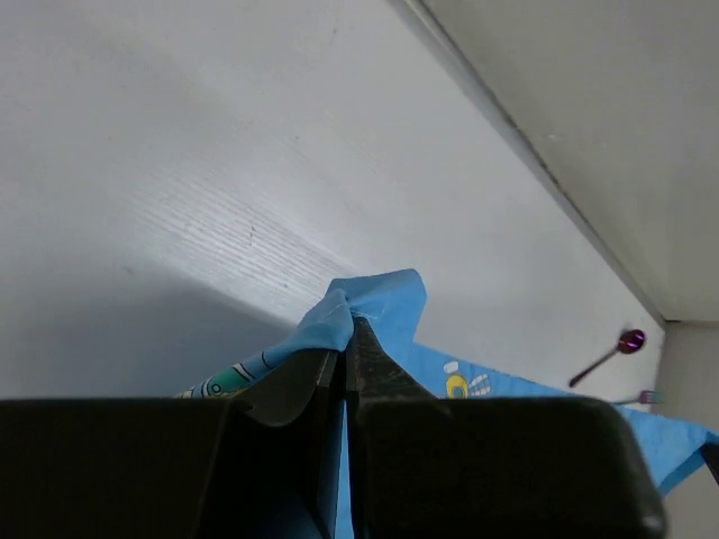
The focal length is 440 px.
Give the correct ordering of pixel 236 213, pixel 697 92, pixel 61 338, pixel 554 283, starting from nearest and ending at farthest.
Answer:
pixel 61 338
pixel 236 213
pixel 697 92
pixel 554 283

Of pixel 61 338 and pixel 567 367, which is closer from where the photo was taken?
pixel 61 338

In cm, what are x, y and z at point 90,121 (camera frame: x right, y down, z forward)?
(-15.0, -8.5, 23.9)

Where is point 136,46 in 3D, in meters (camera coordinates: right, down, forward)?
(-0.131, -0.133, 0.252)

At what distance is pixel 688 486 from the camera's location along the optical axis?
28.88 inches

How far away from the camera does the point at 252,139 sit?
298mm

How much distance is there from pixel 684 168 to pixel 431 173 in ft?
0.974

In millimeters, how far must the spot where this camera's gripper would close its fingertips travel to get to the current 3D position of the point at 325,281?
188

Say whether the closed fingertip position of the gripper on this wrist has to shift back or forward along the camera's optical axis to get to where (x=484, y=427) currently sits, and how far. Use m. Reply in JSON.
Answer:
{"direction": "back", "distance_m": 0.117}

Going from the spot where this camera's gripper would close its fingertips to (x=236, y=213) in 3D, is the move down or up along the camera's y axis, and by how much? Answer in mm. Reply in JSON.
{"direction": "up", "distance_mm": 57}

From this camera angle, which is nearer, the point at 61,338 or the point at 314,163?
the point at 61,338

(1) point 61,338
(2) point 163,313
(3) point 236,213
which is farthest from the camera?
(3) point 236,213

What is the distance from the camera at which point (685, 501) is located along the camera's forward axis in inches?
28.63

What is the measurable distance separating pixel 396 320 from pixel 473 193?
31.1 cm

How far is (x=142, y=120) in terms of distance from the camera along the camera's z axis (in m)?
0.255

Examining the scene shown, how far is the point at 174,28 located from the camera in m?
0.265

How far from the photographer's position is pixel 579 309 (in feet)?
1.947

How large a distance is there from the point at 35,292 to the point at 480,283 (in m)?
0.371

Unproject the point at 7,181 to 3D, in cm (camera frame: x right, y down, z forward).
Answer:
(-17.8, -4.7, 21.8)

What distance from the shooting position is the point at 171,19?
10.40 inches

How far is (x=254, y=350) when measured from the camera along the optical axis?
30.1 centimetres

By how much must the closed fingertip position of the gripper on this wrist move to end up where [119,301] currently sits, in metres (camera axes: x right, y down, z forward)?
(-0.133, -0.002, 0.100)

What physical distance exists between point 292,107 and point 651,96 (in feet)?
1.101

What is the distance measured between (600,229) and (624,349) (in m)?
0.197

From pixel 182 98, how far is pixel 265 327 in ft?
0.512

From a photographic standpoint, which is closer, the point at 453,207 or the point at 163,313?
the point at 163,313

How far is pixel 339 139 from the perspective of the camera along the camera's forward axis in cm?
34.3
